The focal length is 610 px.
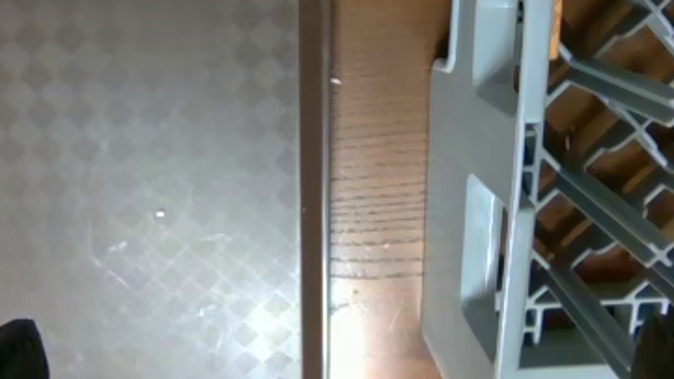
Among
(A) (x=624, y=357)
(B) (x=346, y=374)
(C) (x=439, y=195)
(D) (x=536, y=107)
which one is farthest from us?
(B) (x=346, y=374)

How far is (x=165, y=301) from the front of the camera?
0.322m

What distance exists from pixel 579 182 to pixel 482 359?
0.314 feet

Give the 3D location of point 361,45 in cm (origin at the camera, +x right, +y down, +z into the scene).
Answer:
(1.1, -6.8, 28.2)

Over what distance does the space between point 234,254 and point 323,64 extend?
0.109 m

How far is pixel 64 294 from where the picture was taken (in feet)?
1.038

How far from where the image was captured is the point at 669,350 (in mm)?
89

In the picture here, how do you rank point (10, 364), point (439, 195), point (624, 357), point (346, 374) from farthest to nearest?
point (346, 374), point (439, 195), point (624, 357), point (10, 364)

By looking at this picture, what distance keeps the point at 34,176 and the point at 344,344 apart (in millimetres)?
184

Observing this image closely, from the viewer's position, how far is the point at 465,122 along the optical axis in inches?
9.56

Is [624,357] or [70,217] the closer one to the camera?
[624,357]

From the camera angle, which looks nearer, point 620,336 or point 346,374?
point 620,336

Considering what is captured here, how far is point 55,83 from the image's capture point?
275mm

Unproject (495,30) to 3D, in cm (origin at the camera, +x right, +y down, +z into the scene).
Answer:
(5.6, -5.7, 21.3)

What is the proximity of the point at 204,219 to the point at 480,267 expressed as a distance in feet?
0.453

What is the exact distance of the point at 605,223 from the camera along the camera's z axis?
0.824 feet

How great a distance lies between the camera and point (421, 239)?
32.3cm

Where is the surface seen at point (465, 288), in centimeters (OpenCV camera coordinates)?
(5.4, 4.1, 26.0)

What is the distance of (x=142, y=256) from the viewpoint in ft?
1.021

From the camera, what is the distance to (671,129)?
0.971 ft

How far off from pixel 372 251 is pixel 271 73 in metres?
0.108

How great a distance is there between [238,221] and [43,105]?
10.8cm

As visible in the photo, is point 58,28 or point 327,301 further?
point 327,301
